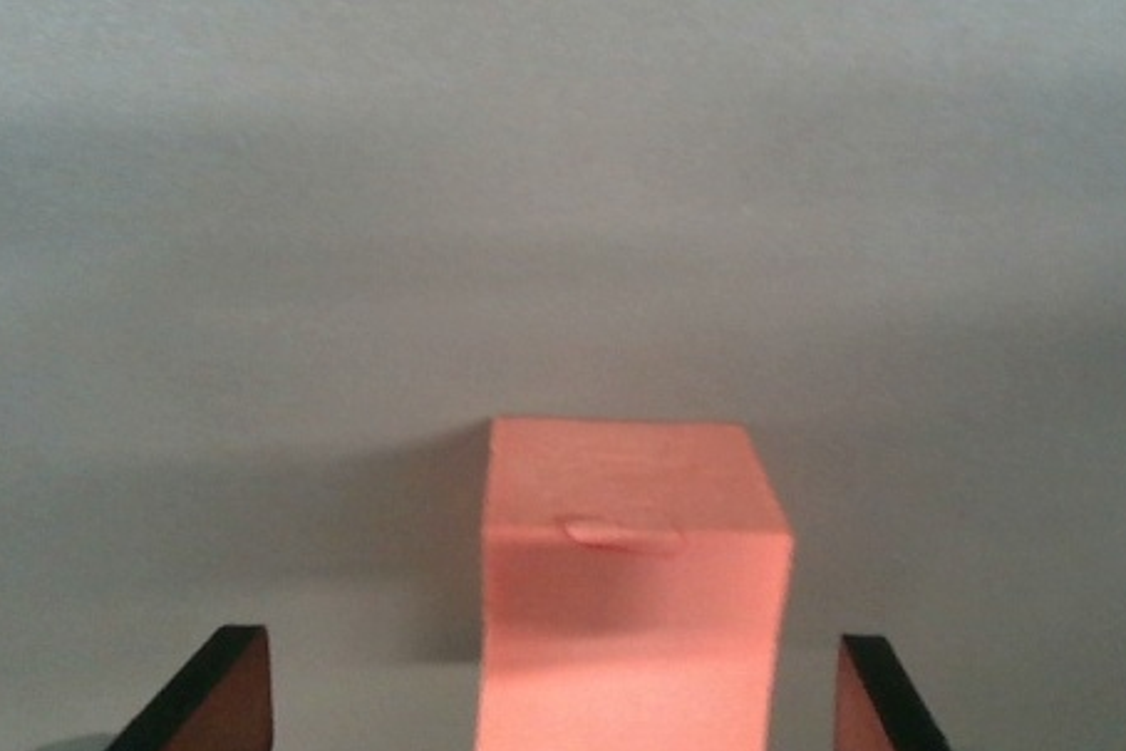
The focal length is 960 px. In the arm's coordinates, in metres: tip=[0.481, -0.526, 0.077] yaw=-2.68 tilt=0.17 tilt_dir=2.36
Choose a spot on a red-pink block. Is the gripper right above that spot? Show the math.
Red-pink block: pixel (638, 544)
Where the gripper would land: (555, 614)
Offset right in the picture ≈ 0.017 m
Offset up in the picture ≈ 0.015 m
Picture right, in the arm's axes = (cos(yaw), sin(yaw)) = (cos(-2.68), sin(-2.68)) = (-0.895, -0.445)
Picture up, in the arm's axes = (-sin(yaw), cos(yaw)) = (0.445, -0.895)
Move = offset right · picture right + offset up · picture up = 0.017 · (-0.895, -0.445) + 0.015 · (0.445, -0.895) = (-0.009, -0.021) m
Goal = tip + move = (0.481, -0.526) + (-0.009, -0.021) = (0.472, -0.547) m
Length of the move = √((-0.009)² + (-0.021)²) = 0.023 m
Lined up (within 0.02 m)? 0.023 ≥ 0.02, so no
